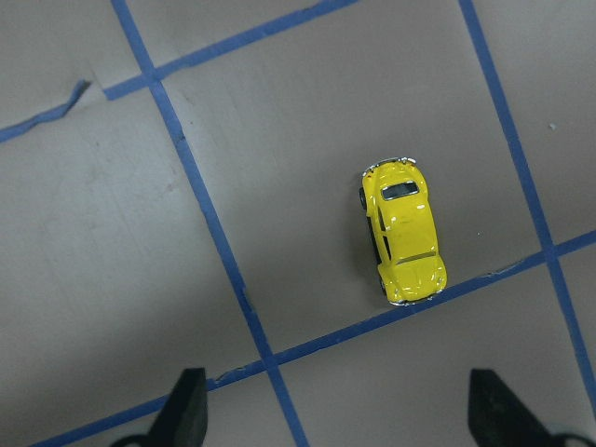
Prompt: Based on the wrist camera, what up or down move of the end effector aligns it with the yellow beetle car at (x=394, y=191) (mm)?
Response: Up 66 millimeters.

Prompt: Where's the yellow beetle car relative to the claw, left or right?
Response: Right.

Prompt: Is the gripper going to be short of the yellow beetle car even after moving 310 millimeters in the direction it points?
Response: Nope.

